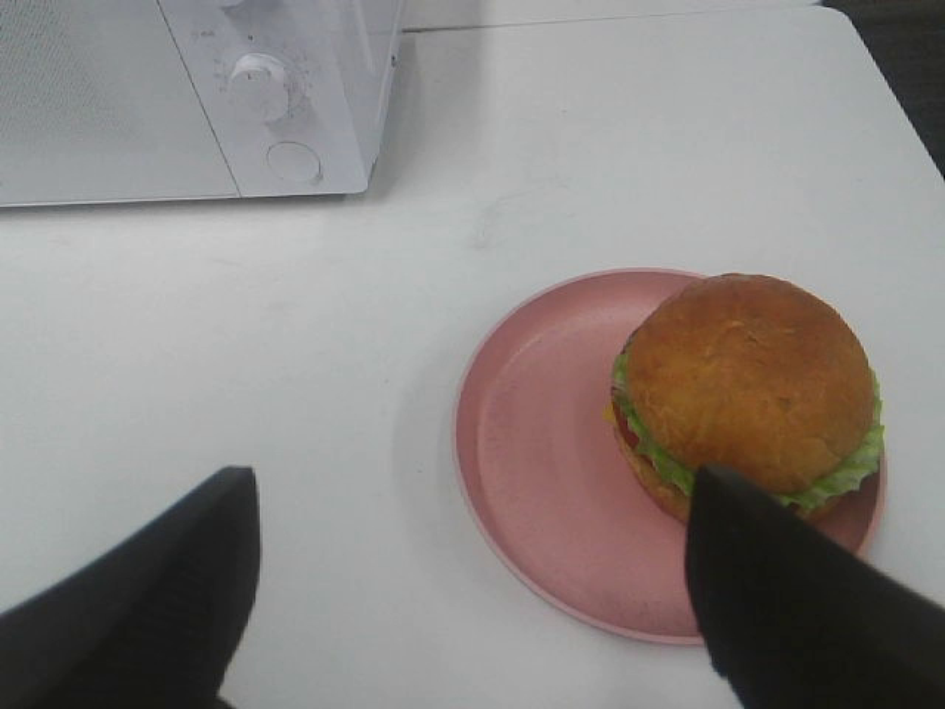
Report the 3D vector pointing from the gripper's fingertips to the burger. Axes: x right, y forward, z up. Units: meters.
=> 0.111, 0.182, 0.006
